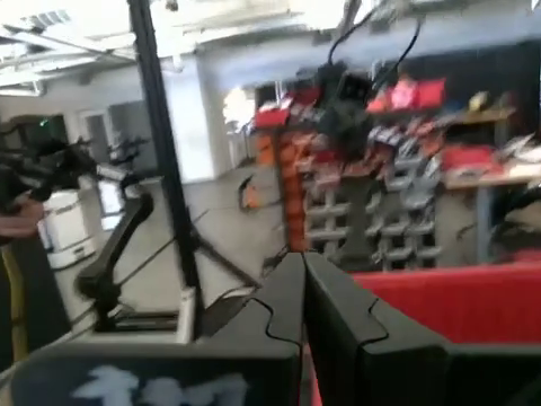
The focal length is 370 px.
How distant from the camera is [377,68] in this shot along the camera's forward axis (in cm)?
413.2

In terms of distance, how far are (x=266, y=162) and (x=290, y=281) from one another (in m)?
2.67

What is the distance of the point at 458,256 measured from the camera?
2.84m

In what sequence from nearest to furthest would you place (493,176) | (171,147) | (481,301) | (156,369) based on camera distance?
1. (156,369)
2. (481,301)
3. (171,147)
4. (493,176)

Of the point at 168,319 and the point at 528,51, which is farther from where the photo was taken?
the point at 528,51

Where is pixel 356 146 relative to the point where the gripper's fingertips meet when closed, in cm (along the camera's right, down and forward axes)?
(12.0, -10.4, 44.0)

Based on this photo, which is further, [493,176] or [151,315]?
[493,176]

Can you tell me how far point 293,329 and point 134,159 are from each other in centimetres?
482.5

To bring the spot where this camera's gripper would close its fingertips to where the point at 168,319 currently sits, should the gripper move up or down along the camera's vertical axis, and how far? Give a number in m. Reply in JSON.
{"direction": "down", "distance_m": 0.256}

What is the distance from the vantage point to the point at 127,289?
2.96m

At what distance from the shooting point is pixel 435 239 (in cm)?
229.8

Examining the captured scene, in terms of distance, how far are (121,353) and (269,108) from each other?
103.67 inches

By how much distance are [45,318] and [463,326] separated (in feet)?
8.65

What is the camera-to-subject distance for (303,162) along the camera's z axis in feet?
7.77

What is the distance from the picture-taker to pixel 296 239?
277.6cm

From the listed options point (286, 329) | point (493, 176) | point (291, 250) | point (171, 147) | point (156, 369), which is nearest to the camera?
point (156, 369)

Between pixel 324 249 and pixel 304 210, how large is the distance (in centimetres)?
29.6

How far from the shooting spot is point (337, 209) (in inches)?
92.66

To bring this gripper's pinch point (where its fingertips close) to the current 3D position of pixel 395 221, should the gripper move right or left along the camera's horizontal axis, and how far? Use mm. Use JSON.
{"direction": "right", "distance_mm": 781}

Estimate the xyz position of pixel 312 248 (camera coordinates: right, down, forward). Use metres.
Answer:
(0.284, 0.308, 2.465)

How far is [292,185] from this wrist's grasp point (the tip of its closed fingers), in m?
2.57

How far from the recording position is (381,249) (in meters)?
2.37

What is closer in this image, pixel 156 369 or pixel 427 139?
pixel 156 369

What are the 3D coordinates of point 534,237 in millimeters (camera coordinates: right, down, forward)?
(1699, 221, 2341)

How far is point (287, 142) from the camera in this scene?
2.57m

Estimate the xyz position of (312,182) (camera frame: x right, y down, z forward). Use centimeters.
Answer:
(27.4, -13.5, 238.2)

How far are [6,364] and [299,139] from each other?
7.450ft
